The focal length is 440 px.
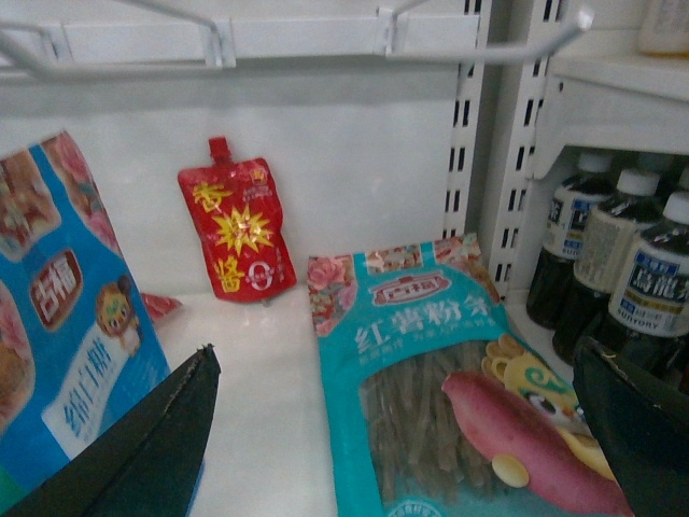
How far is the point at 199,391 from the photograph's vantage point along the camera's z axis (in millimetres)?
88

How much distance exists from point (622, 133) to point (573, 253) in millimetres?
162

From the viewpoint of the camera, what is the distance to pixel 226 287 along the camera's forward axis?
47.0cm

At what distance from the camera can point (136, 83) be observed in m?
0.387

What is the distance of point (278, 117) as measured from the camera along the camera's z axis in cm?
41.6

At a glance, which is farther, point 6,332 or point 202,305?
point 202,305

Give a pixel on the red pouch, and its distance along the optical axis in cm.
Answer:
(237, 231), 45.2 cm

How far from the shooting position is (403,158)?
459 mm

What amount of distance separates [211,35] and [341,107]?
0.130m

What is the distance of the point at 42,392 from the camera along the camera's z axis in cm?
17.5

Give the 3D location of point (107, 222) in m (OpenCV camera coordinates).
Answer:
(-0.142, -0.028, 0.247)

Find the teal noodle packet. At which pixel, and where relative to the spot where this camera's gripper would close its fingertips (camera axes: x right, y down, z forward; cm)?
(431, 376), offset (4.8, 5.6, 22.1)

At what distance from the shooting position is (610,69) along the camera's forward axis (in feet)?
1.099

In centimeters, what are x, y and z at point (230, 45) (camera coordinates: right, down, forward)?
(-10.2, -18.5, 35.2)

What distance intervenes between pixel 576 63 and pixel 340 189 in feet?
0.810

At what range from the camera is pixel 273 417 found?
13.59 inches

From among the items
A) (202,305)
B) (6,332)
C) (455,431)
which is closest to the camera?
(6,332)

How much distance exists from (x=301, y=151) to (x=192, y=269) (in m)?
0.182
